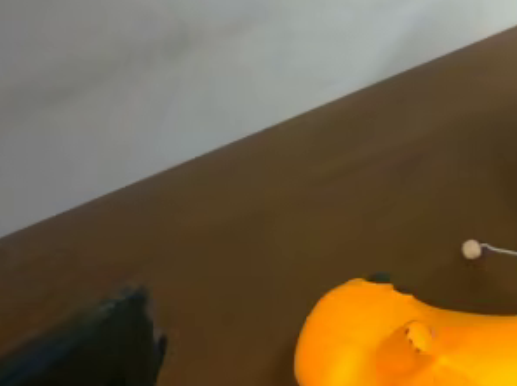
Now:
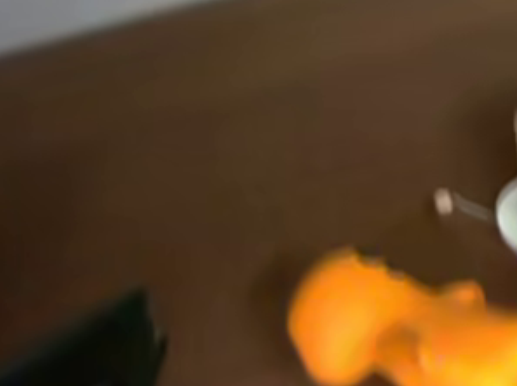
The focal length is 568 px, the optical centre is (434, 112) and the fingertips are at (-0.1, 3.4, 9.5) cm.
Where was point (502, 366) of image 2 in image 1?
out of view
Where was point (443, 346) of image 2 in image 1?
[449, 344]
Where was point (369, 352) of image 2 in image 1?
[374, 367]
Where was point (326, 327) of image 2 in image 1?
[328, 353]
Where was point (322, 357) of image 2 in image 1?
out of view
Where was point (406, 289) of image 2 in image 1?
[410, 303]
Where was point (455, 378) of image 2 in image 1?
[465, 374]
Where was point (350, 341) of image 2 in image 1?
[354, 361]
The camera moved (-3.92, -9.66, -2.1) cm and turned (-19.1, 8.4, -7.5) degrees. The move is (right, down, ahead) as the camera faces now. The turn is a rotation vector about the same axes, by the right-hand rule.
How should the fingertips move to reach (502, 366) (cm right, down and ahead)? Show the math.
Same point in image 1: out of view, so can't triangulate
Estimated depth ≈ 25.8 cm
Right of the camera = (x − centre x) × depth / focal length = (502 − 434) × 25.8 / 568 = 3.1 cm
Down from the camera = (y − centre y) × depth / focal length = (366 − 112) × 25.8 / 568 = 11.5 cm
From the fingertips = (right, down, depth) − fingertips = (3.1, 11.5, 25.8) − (-0.1, 3.4, 9.5) = (3.2, 8.1, 16.3) cm
Between the fingers? no
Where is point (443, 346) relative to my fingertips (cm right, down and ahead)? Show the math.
Same point in image 1: (449, 344)
Lens distortion: small
Corrected for the turn = (449, 344) rotated by (19.1, -8.4, 7.5) degrees = (350, 139)
Shift in y = 139 − 346 = -207 px
Pixels from centre = 139 − 112 = 27 px
Depth = (focal length × move down − pixels from centre × move ahead) / shift = (568 × (-9.66) − 27 × (-2.1)) / (-207) = (-5486.88 − (-56.7)) / (-207) = -5430.18 / (-207) = 26.2 cm
Right of the camera = (x − centre x) × depth / focal length = (443 − 434) × 26.2 / 568 = 0.4 cm
Down from the camera = (y − centre y) × depth / focal length = (346 − 112) × 26.2 / 568 = 10.8 cm
From the fingertips = (right, down, depth) − fingertips = (0.4, 10.8, 26.2) − (-0.1, 3.4, 9.5) = (0.5, 7.4, 16.7) cm
Between the fingers? no
